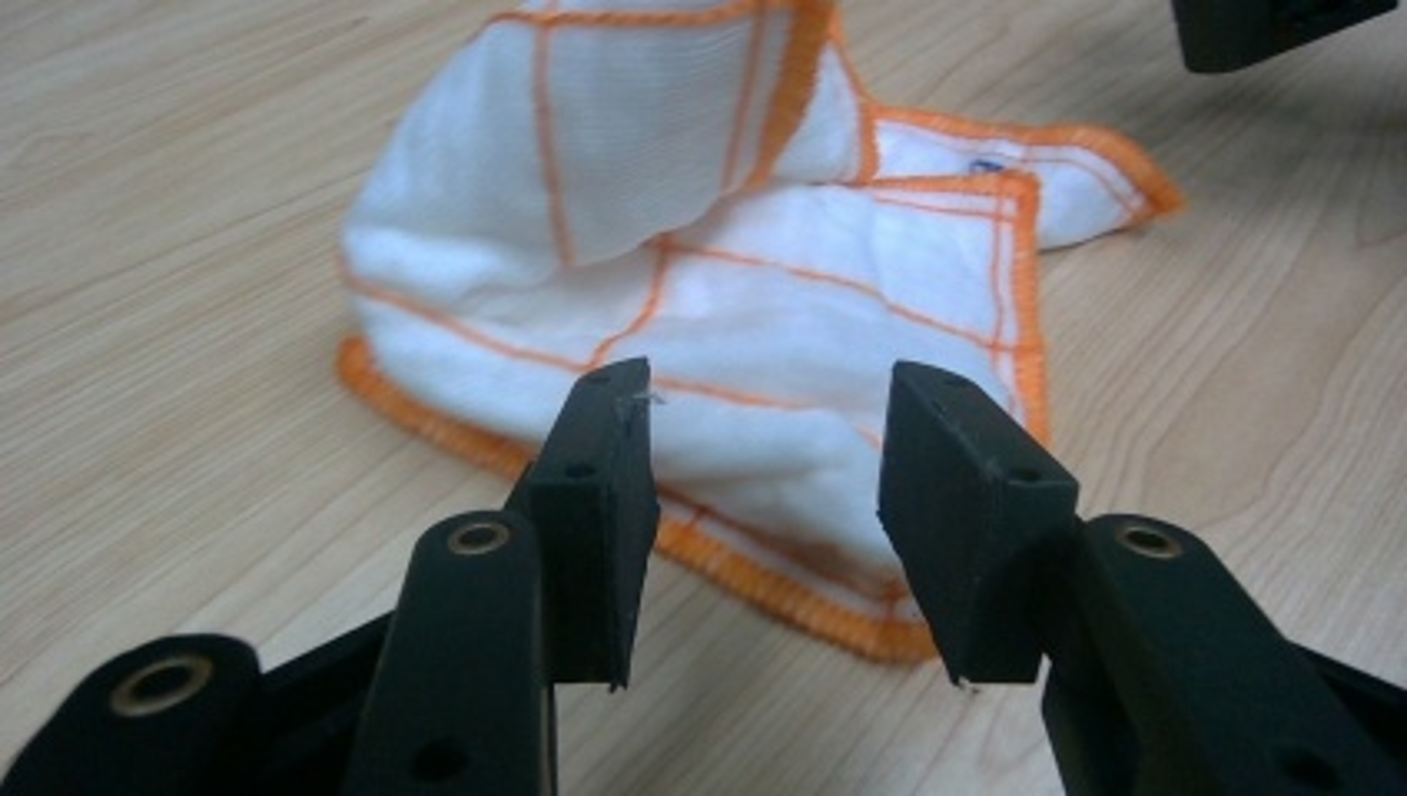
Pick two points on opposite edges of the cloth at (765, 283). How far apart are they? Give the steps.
Real size ≈ 14.2 cm
Edges: (416, 105), (1046, 426)
Size in the image = √((1046 - 416)² + (426 - 105)²) = 707 px
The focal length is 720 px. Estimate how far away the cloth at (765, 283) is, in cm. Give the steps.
Depth = focal length · real size / size in the image = 720 · 14.2 / 707 = 14.5 cm
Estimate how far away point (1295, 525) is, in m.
0.15
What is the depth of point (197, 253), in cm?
18.7
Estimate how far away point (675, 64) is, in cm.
10.8
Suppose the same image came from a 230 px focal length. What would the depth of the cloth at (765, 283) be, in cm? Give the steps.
Depth = focal length · real size / size in the image = 230 · 14.2 / 707 = 4.6 cm
